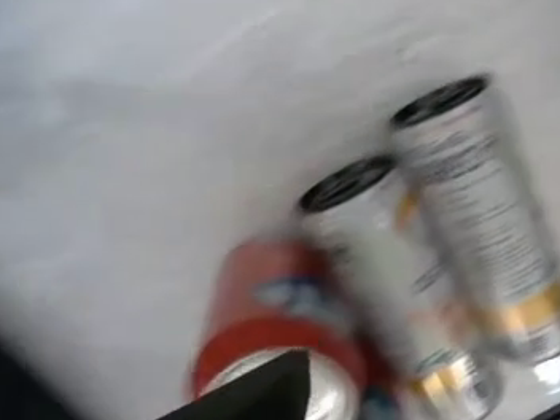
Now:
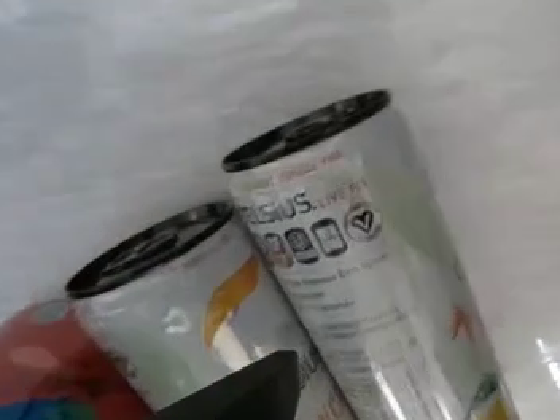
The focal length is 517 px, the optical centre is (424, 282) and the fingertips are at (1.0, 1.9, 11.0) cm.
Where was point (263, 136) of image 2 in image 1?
[402, 111]
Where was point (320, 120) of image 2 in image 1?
[446, 94]
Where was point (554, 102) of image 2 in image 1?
out of view
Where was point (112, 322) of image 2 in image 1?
[343, 224]
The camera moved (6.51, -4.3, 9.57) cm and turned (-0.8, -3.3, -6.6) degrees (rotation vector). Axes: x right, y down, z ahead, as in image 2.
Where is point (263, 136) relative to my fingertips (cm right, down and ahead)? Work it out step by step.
Same point in image 1: (402, 111)
Lens distortion: small
Corrected for the turn = (402, 111) rotated by (0.8, 3.3, 6.6) degrees = (452, 103)
Parallax in x = 452 − 263 = 189 px
Pixels from centre = 452 − 424 = 28 px
Depth = (focal length × move right − pixels from centre × move ahead) ÷ parallax = (517 × 6.51 − 28 × 9.57) ÷ 189 = (3365.67 − 267.96) ÷ 189 = 3097.71 ÷ 189 = 16.4 cm
Right of the camera = (x − centre x) × depth ÷ focal length = (263 − 424) × 16.4 ÷ 517 = -5.1 cm
Down from the camera = (y − centre y) × depth ÷ focal length = (136 − 282) × 16.4 ÷ 517 = -4.6 cm
Offset = (right, down, depth) − fingertips = (-5.1, -4.6, 16.4) − (1.0, 1.9, 11.0) = (-6.1, -6.5, 5.4) cm
Is that point where the fingertips would close? no
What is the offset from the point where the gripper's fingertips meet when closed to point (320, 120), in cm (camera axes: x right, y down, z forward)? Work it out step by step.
Same point in image 1: (446, 94)
Lens distortion: small
Corrected for the turn = (446, 94) rotated by (0.8, 3.3, 6.6) degrees = (498, 90)
Parallax in x = 498 − 320 = 178 px
Pixels from centre = 498 − 424 = 74 px
Depth = (focal length × move right − pixels from centre × move ahead) ÷ parallax = (517 × 6.51 − 74 × 9.57) ÷ 178 = (3365.67 − 708.18) ÷ 178 = 2657.49 ÷ 178 = 14.9 cm
Right of the camera = (x − centre x) × depth ÷ focal length = (320 − 424) × 14.9 ÷ 517 = -3.0 cm
Down from the camera = (y − centre y) × depth ÷ focal length = (120 − 282) × 14.9 ÷ 517 = -4.7 cm
Offset = (right, down, depth) − fingertips = (-3.0, -4.7, 14.9) − (1.0, 1.9, 11.0) = (-4.0, -6.6, 3.9) cm
Is that point where the fingertips would close? no
